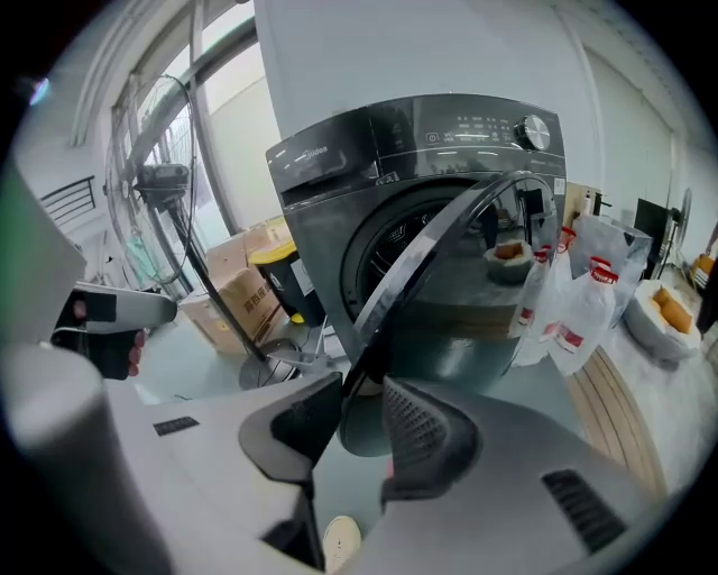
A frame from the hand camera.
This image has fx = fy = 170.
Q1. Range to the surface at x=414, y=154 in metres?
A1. The depth is 0.219 m.

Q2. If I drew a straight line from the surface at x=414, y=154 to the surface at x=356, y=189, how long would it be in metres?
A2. Around 0.110 m, point to point.

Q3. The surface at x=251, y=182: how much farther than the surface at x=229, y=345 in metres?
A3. Estimated 0.247 m.

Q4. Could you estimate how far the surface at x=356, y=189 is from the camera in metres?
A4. Somewhere near 0.265 m.

